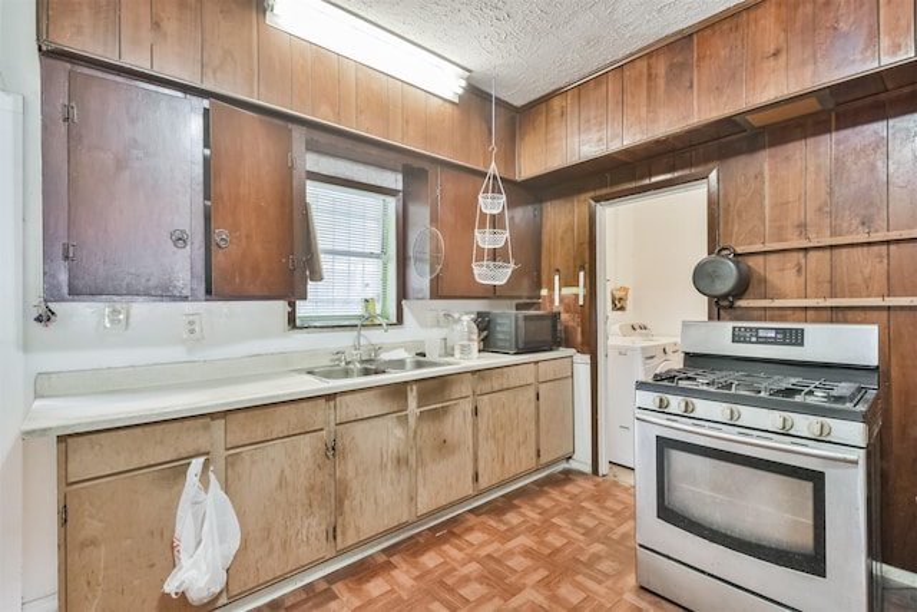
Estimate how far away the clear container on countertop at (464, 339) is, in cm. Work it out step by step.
Endpoints: (465, 314), (466, 360)
Real size: about 32.1 cm
Size in pixels = sqrt((466 - 465)^2 + (360 - 314)^2) = 46 px
Focal length: about 410 px
Depth = focal length * real size / size in pixels = 410 * 32.1 / 46 = 286.1 cm
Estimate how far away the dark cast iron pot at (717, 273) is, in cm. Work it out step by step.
Endpoints: (692, 274), (750, 273)
Real size: about 32.4 cm
Size in pixels = sqrt((750 - 692)^2 + (274 - 273)^2) = 58 px
Depth = focal length * real size / size in pixels = 410 * 32.4 / 58 = 229.0 cm
